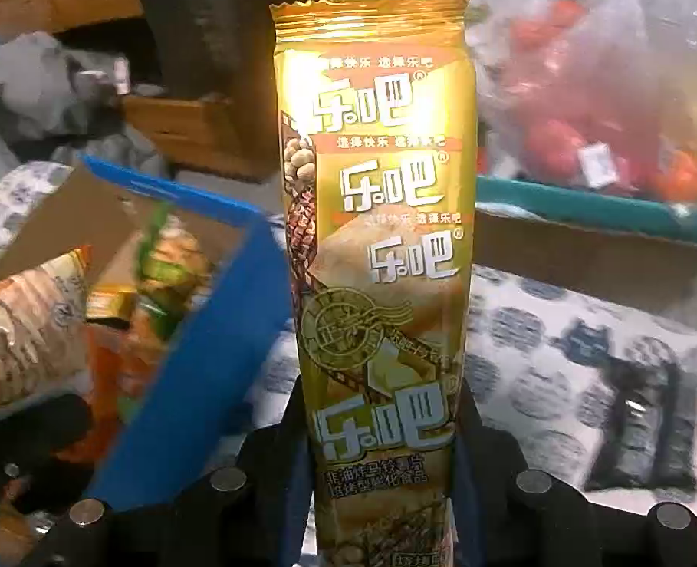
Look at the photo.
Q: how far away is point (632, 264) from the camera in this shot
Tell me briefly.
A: Maybe 481 mm.
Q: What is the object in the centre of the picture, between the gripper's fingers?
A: It is a tall, gold-coloured snack packet with Chinese writing on it.
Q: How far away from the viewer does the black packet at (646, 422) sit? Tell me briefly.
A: Close to 252 mm.
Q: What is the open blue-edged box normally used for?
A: It is normally used for holding or storing items.
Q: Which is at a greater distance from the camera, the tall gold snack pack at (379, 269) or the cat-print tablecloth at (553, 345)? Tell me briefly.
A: The cat-print tablecloth is more distant.
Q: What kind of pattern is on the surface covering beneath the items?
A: Dark cat faces and round motifs on white
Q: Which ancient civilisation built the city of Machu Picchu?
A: The Inca civilisation
